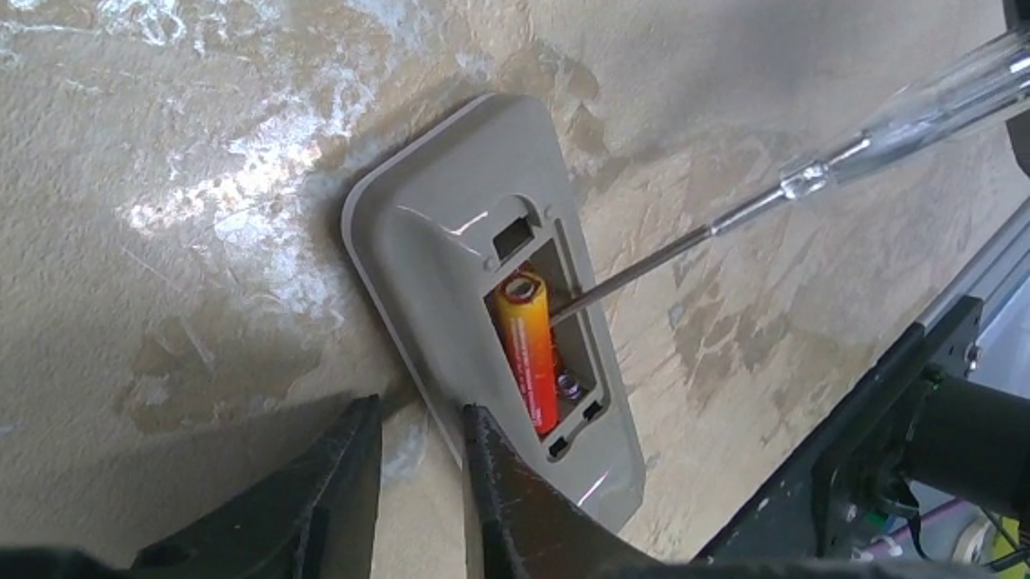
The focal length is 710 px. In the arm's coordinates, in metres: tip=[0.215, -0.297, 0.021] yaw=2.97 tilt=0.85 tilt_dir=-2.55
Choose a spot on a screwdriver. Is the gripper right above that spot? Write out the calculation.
Screwdriver: pixel (983, 88)
Spot straight below the gripper: (415, 416)
Offset right in the picture: about 0.076 m
Offset up in the picture: about 0.068 m
Picture right, in the arm's axes = (cos(yaw), sin(yaw)) = (cos(2.97), sin(2.97)) = (-0.985, 0.171)
Picture up, in the arm's axes = (-sin(yaw), cos(yaw)) = (-0.171, -0.985)
Move = offset right * picture right + offset up * picture up = 0.076 * (-0.985, 0.171) + 0.068 * (-0.171, -0.985) = (-0.086, -0.054) m
Target = tip + move = (0.215, -0.297) + (-0.086, -0.054) = (0.129, -0.351) m
Distance to move = sqrt((-0.086)^2 + (-0.054)^2) = 0.102 m
Lined up (within 0.02 m)? 0.102 >= 0.02, so no
